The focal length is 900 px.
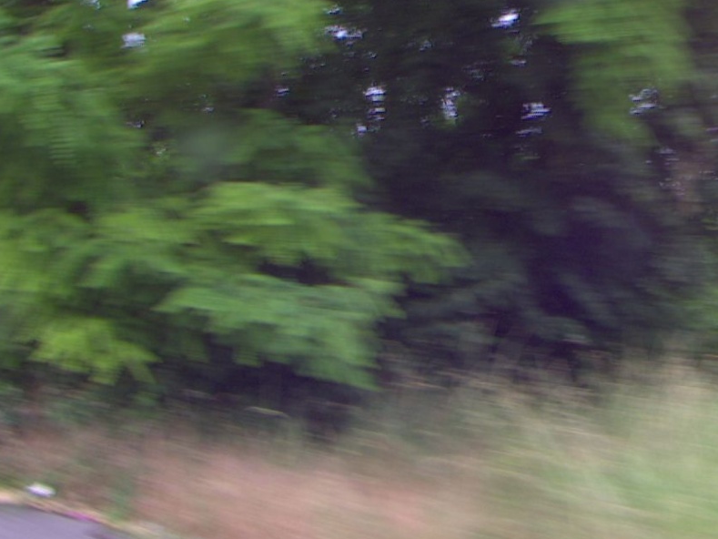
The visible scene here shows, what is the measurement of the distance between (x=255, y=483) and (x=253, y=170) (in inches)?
107

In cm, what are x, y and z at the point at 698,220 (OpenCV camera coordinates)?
(347, -48, 891)

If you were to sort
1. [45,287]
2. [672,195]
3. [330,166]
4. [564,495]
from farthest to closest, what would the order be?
[672,195] → [330,166] → [45,287] → [564,495]

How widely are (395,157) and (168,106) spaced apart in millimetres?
1949

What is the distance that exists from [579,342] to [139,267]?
405 centimetres

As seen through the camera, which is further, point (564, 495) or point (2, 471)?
point (2, 471)

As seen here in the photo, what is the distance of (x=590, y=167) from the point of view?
784 centimetres

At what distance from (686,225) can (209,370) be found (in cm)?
490

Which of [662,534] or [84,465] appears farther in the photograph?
[84,465]

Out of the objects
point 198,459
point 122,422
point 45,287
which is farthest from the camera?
point 122,422

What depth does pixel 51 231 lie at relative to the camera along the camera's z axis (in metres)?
6.21

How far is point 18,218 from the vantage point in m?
6.62

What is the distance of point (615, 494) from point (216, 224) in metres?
3.21

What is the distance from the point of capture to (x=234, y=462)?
6182 millimetres

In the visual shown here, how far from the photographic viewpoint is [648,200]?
8.08 metres

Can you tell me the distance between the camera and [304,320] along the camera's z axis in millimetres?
5189

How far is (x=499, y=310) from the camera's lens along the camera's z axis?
28.3 feet

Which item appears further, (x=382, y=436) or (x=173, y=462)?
(x=382, y=436)

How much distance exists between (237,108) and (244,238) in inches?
82.3

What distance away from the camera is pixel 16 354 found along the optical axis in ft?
23.6

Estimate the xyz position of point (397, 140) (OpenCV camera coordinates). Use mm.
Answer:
(365, -1094, 8169)

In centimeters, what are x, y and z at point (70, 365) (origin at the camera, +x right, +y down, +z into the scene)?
(-214, 72, 704)

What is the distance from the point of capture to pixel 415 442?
7.12 metres
